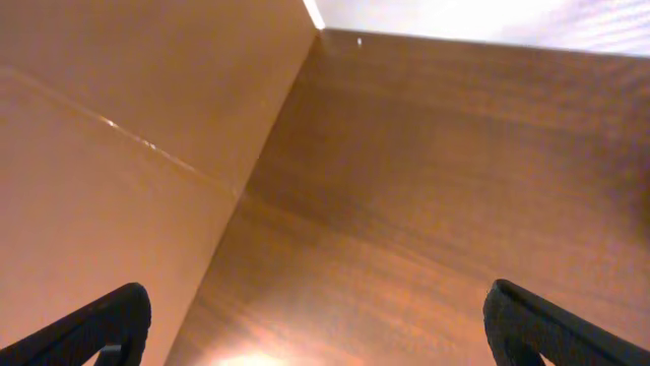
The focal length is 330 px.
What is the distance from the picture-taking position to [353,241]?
0.57 m

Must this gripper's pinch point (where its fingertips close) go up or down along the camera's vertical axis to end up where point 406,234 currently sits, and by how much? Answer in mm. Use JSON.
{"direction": "down", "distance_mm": 49}

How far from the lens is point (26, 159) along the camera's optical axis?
37.0 cm

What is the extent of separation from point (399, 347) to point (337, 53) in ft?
1.92

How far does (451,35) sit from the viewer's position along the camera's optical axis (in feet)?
2.07

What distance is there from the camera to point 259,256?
62.0 centimetres

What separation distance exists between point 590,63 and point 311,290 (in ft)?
1.95

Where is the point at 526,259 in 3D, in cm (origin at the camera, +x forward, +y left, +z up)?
(47.4, -29.0, -11.0)

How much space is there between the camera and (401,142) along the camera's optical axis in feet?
1.97

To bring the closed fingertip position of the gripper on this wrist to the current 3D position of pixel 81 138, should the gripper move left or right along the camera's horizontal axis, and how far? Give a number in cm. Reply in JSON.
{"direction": "left", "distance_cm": 30.7}

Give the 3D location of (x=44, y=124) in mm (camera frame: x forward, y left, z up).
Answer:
(375, 325, 68)

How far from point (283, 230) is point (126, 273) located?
262 mm

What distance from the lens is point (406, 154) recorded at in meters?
0.59

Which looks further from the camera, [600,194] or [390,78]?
[390,78]

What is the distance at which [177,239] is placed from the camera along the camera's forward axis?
1.883 ft

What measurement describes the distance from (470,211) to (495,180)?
0.06 m

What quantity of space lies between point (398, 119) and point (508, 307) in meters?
0.56

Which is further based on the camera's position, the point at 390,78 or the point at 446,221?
the point at 390,78

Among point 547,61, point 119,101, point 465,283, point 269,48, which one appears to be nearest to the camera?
point 119,101

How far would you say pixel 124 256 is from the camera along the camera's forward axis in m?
0.50

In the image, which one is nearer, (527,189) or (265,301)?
(527,189)

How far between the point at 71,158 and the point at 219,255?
1.042ft

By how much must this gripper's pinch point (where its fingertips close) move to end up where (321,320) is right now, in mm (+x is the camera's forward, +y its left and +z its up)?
(447, 7, -191)

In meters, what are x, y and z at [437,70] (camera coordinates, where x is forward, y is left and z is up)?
(0.625, -0.211, 0.216)

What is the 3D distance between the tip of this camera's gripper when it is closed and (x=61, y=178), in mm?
451

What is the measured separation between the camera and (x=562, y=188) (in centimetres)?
48.9

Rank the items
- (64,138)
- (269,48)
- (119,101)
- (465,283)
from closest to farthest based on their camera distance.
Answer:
1. (64,138)
2. (119,101)
3. (465,283)
4. (269,48)
